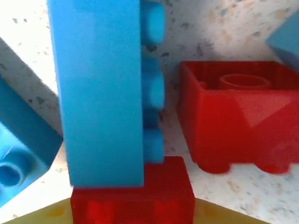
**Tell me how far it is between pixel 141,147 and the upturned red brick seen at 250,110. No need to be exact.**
0.03 m.

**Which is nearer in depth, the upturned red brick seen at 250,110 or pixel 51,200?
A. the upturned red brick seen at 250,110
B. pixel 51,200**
A. the upturned red brick seen at 250,110

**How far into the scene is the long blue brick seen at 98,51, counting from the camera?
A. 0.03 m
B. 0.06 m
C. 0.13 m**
B. 0.06 m

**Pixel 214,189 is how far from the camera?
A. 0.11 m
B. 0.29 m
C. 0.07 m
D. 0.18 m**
A. 0.11 m

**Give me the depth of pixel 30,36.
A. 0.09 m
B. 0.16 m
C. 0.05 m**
A. 0.09 m

